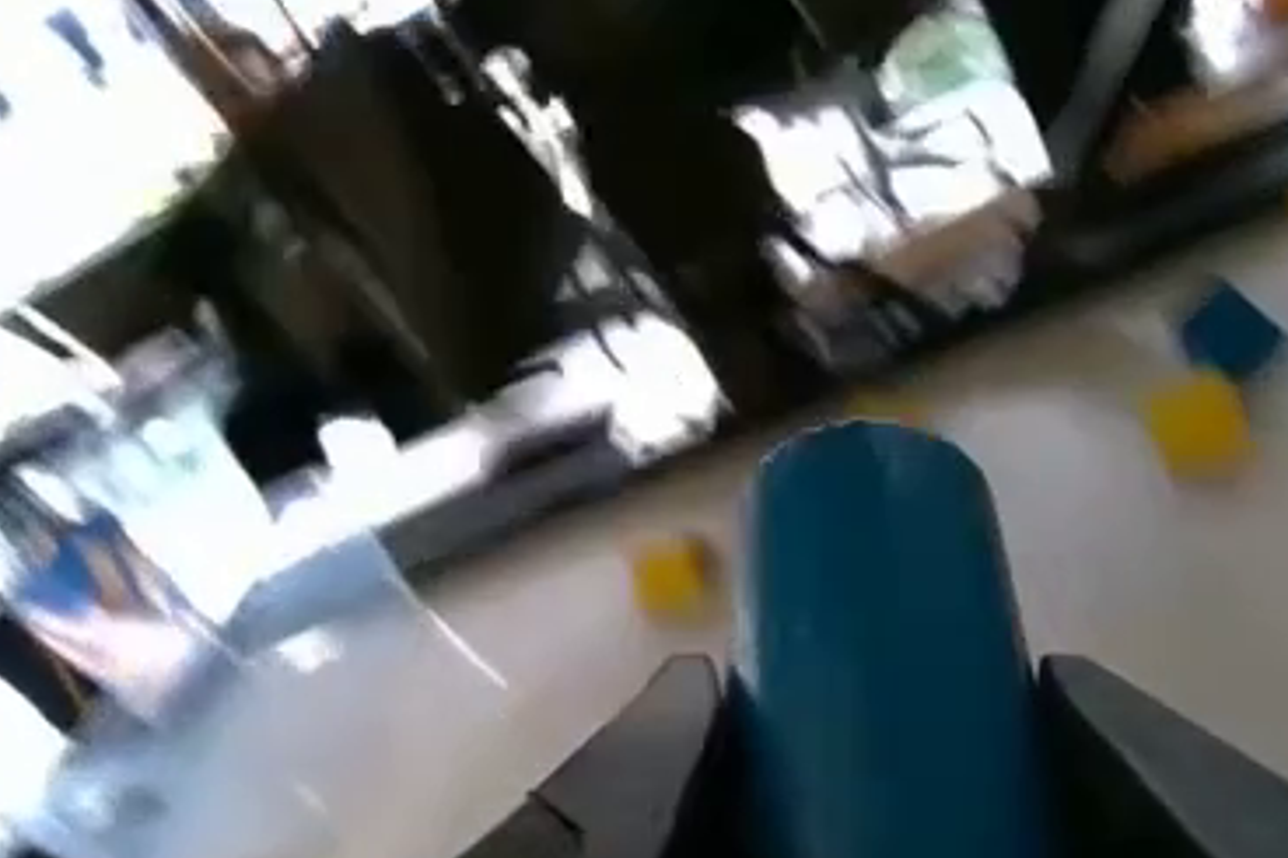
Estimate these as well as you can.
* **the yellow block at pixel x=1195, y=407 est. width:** 0.033 metres
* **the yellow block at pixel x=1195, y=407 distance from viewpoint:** 0.411 metres
